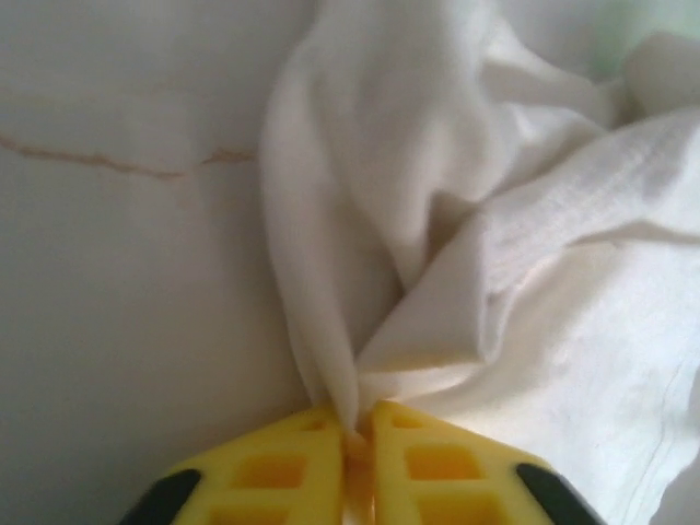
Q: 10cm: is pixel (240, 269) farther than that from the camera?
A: No.
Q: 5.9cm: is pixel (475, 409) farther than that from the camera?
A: Yes.
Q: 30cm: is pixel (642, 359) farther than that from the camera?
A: No.
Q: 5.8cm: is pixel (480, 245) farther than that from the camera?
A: Yes.
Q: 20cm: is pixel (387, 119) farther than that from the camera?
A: No.
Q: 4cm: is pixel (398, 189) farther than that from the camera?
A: Yes.
